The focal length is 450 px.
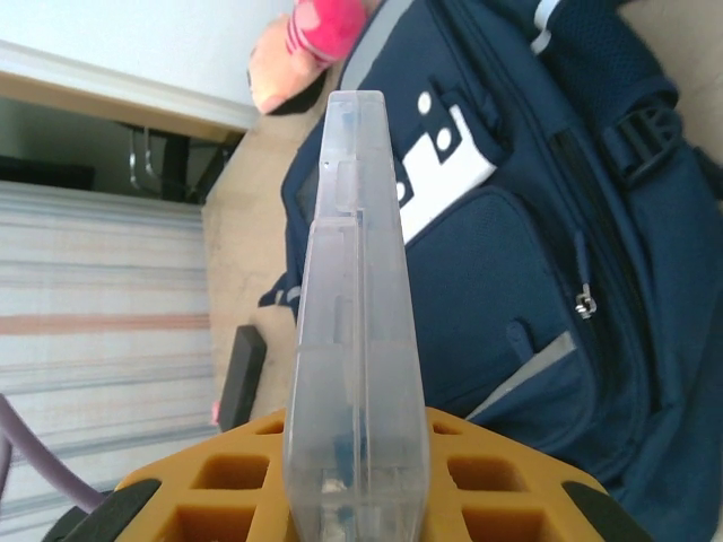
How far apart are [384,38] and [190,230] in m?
0.763

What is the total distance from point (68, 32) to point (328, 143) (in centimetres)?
70.2

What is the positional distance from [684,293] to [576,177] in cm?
7.6

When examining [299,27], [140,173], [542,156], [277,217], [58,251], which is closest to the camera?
[542,156]

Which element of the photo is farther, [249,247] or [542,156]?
[249,247]

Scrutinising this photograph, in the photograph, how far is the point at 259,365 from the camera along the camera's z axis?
679 mm

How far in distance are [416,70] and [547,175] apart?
13.9cm

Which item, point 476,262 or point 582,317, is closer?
point 582,317

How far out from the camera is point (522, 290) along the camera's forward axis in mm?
247

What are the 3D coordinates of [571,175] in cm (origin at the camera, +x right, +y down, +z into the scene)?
(11.4, -5.0, 23.8)

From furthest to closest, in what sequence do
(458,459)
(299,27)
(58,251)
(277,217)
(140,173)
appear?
(140,173) → (58,251) → (277,217) → (299,27) → (458,459)

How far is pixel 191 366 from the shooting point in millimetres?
912

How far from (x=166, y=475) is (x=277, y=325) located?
0.599m

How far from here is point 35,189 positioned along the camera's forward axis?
2.775 feet

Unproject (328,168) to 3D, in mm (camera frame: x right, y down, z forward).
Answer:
(-7, -22, 101)

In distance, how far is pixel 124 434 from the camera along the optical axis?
80.7 centimetres

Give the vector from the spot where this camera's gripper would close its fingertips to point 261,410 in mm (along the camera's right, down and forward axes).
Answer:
(-151, 185, 591)

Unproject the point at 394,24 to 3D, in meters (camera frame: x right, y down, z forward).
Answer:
(0.028, -0.192, 0.348)

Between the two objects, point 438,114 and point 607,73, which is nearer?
point 607,73

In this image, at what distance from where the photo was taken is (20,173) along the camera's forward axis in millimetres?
2675

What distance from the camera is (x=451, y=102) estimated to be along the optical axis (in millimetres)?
292

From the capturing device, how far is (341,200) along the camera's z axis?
9.1cm

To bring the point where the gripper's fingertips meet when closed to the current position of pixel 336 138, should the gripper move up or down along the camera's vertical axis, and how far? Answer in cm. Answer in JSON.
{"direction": "up", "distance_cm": 6.7}

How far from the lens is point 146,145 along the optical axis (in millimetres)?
2886

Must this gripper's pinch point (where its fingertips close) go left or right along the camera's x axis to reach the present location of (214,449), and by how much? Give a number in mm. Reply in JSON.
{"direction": "left", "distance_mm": 24}

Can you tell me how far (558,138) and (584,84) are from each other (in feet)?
0.104

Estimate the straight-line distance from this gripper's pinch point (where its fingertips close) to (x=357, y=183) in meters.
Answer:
0.052
